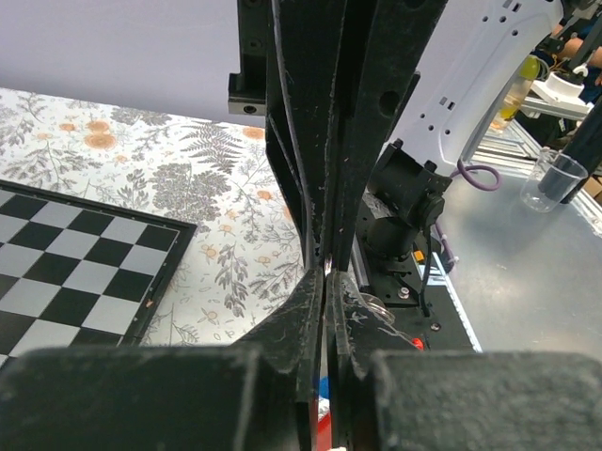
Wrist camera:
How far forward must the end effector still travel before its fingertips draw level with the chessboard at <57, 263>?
14.0 centimeters
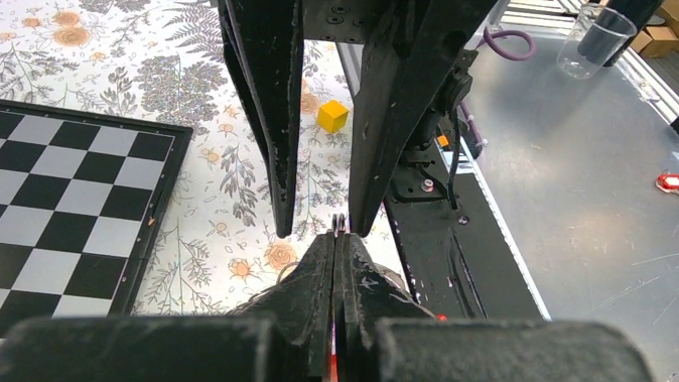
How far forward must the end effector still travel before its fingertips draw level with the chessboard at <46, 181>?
16.5 centimeters
